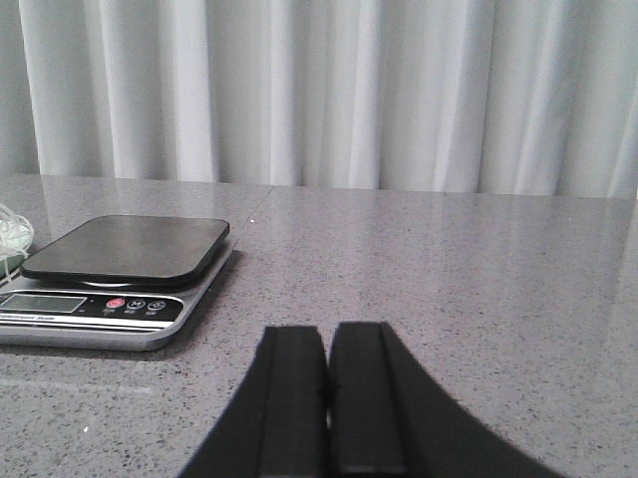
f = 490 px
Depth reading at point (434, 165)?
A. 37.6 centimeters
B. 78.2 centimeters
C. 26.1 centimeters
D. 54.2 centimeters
B

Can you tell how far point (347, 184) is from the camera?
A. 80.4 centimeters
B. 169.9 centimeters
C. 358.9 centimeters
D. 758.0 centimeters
A

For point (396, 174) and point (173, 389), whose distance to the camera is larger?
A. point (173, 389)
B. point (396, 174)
B

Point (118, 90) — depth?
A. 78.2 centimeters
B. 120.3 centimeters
A

